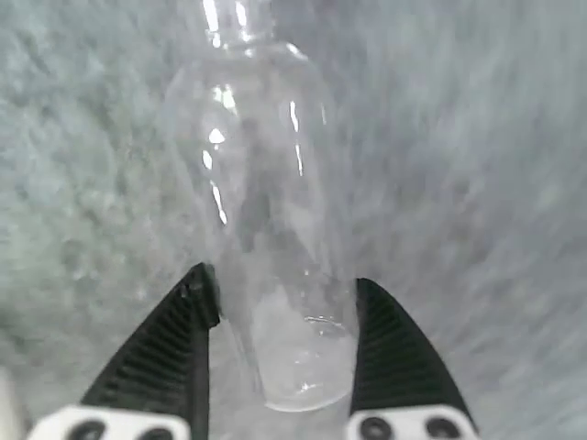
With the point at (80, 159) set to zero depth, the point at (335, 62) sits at -0.020 meters.
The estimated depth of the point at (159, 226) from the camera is 0.141 meters.
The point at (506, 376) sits 0.156 meters from the camera.
